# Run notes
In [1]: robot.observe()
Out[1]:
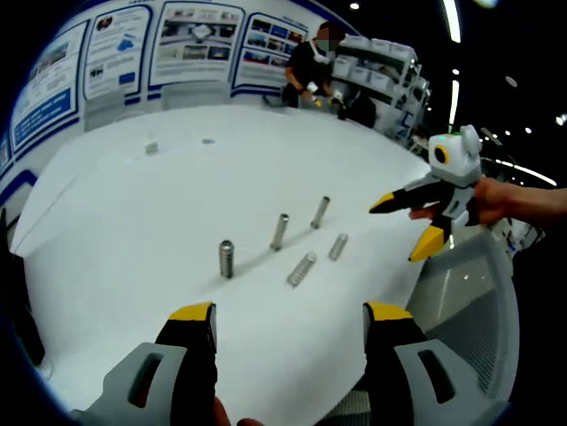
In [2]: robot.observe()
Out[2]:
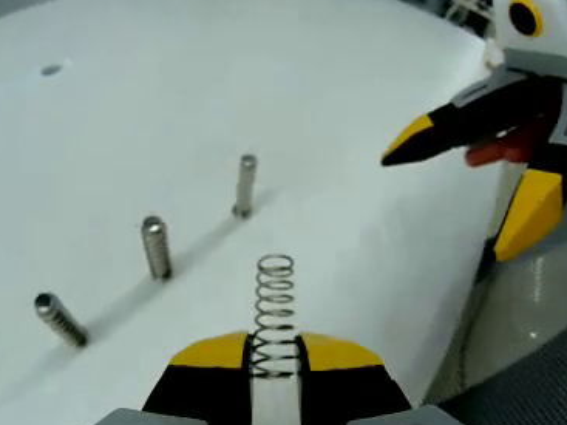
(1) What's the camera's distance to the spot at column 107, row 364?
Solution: 17.2 cm
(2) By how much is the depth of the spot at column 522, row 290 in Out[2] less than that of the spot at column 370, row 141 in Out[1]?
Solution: 78.9 cm
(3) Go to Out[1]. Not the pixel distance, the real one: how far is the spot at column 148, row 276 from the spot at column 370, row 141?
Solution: 122.7 cm
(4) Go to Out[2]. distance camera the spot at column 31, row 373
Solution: 14.9 cm
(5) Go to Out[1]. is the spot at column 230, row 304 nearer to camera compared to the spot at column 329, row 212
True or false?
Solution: true
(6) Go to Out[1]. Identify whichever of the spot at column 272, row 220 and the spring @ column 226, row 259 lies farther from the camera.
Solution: the spot at column 272, row 220
